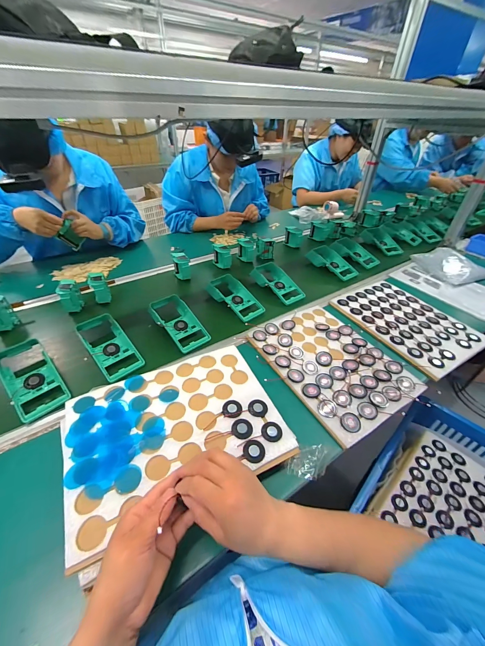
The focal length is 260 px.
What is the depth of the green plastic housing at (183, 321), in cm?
65.3
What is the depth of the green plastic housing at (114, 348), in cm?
58.8
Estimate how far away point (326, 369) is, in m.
0.573
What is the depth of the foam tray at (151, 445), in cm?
43.7
